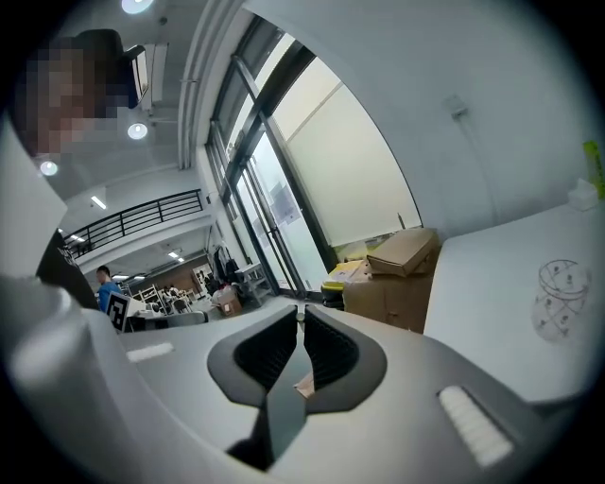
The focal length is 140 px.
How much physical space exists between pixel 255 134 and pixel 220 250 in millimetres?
2626

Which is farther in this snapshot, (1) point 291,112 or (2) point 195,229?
(2) point 195,229

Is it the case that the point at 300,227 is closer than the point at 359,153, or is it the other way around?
the point at 359,153

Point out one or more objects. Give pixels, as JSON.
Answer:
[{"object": "table", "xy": [491, 254]}, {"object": "cup", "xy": [557, 297]}]

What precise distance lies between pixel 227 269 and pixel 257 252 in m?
1.03

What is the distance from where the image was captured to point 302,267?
6.616ft

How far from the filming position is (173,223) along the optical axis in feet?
10.97

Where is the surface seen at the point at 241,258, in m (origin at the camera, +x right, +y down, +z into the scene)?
(-1.481, 0.481, 3.318)

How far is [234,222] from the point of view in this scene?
323.1 cm

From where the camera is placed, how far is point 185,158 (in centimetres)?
342.4

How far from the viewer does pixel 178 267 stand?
4.27 meters

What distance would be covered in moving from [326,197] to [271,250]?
1.44 m

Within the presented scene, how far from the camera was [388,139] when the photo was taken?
541 millimetres

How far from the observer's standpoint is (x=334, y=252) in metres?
1.51

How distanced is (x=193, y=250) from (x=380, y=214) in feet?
17.66

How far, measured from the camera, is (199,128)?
2647mm

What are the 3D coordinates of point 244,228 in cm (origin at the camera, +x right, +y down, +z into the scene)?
(-121.9, -22.5, 288.8)

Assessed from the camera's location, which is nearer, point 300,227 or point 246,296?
point 300,227
